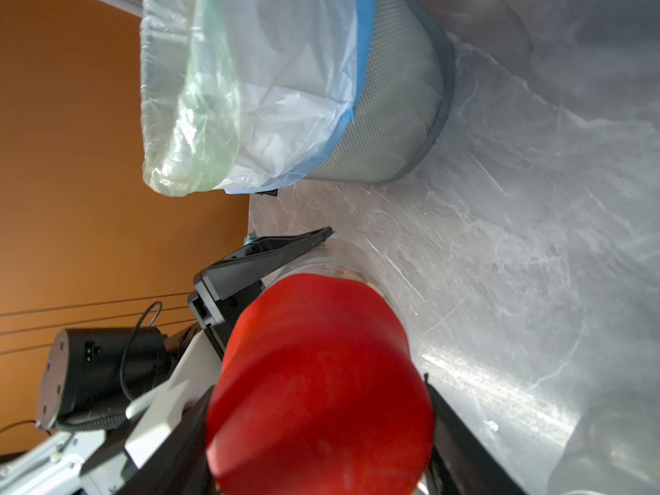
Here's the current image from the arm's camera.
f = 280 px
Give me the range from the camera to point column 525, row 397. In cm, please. 28.1 centimetres
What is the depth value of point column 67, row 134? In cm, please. 54.4 centimetres
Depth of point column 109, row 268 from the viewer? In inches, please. 24.5 inches
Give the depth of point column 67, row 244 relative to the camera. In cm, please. 57.1 centimetres
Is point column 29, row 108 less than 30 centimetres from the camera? No
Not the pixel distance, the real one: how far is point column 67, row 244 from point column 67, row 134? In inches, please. 8.4 inches
